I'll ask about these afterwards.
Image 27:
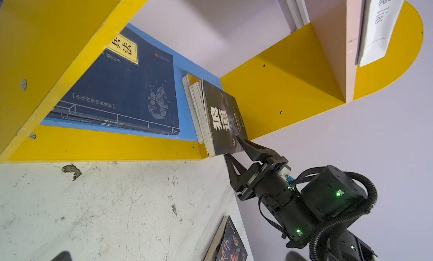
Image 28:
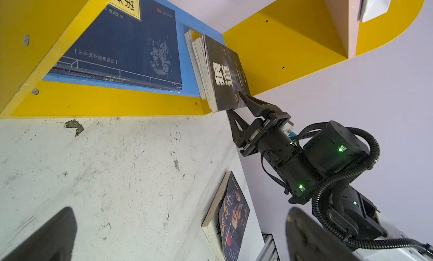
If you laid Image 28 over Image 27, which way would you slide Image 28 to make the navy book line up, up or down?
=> Down.
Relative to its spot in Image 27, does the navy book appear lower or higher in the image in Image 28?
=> Higher.
